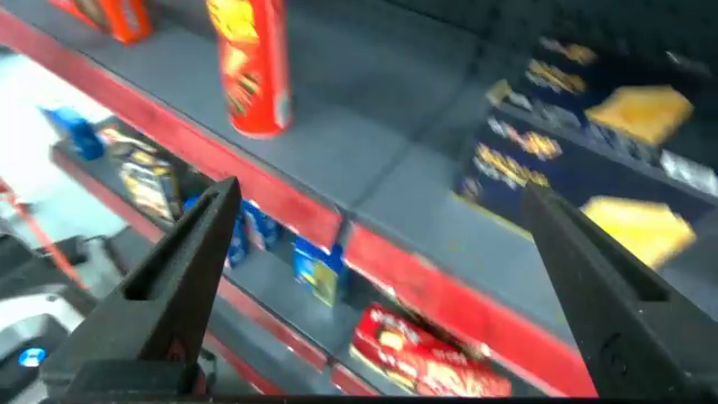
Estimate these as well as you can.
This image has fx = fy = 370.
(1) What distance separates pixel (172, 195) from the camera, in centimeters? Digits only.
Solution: 72.0
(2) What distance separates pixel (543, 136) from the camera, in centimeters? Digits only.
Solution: 26.5
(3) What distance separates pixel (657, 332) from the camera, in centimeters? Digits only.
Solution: 7.0
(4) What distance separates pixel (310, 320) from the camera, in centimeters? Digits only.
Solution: 69.5
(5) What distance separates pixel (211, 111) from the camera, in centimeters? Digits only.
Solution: 40.4
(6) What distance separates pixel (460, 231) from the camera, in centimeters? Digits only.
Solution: 32.5
